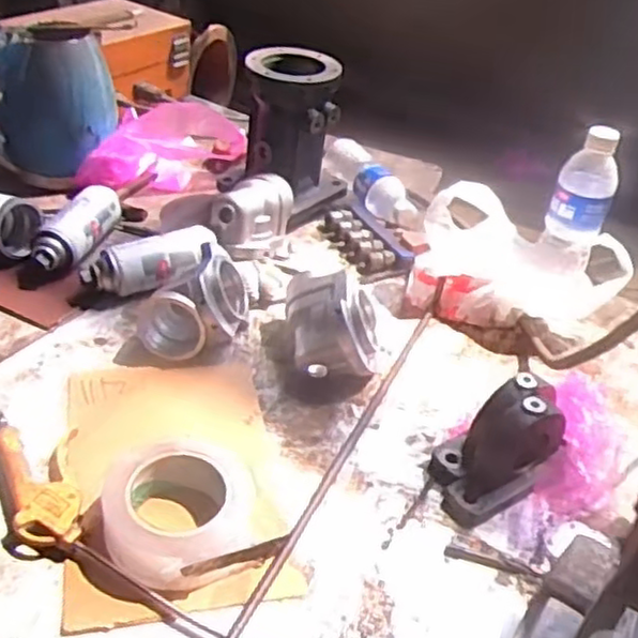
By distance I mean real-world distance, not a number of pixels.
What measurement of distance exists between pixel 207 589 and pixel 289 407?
0.224m

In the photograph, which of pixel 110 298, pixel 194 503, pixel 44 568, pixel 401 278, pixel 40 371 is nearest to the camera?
pixel 44 568

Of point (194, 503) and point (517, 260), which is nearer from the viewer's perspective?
point (194, 503)

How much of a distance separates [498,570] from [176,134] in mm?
763

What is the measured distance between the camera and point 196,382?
0.748m

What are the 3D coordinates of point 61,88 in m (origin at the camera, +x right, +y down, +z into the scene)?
(-0.363, -0.325, 1.004)

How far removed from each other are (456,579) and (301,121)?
2.002 ft

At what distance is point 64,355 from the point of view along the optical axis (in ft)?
2.513

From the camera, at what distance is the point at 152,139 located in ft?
3.419

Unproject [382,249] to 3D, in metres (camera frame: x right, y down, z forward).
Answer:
(0.084, -0.092, 0.973)

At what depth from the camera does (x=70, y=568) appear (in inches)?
22.35

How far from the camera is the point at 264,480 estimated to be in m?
0.663

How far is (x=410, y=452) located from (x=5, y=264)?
1.782 ft

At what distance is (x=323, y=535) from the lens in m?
0.623

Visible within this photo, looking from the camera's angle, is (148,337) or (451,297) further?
(451,297)

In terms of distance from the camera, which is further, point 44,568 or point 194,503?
point 194,503

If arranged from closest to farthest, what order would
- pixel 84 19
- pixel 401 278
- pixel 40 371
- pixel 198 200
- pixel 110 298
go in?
pixel 40 371 < pixel 110 298 < pixel 401 278 < pixel 198 200 < pixel 84 19

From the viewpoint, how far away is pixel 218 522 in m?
0.577

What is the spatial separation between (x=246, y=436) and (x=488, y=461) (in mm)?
222

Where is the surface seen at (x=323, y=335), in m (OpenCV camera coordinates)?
(0.005, 0.017, 0.773)

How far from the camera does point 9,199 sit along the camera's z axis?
0.870 meters

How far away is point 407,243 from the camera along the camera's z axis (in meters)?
0.983

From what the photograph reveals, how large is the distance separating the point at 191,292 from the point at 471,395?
0.318m
